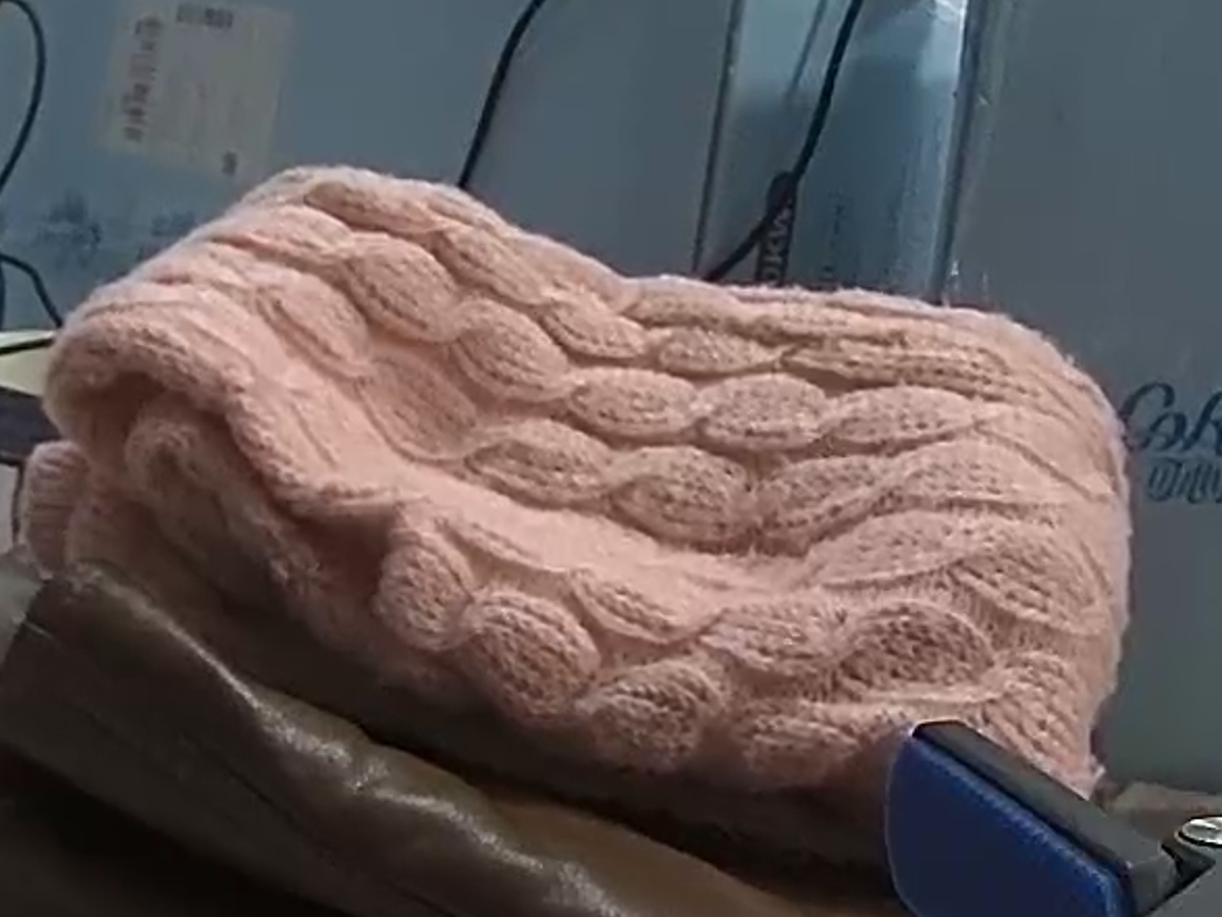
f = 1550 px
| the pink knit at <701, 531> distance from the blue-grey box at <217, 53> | 414 mm. |
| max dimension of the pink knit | 217 mm. |
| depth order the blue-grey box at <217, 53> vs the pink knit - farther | The blue-grey box. |
